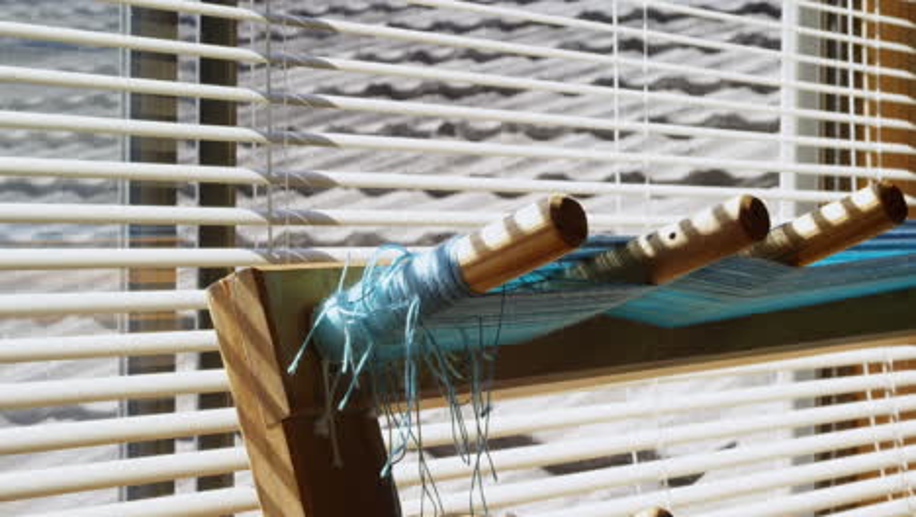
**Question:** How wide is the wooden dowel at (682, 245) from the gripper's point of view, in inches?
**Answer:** about 0.9 inches

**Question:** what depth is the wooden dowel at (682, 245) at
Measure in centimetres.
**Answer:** about 81.9 centimetres

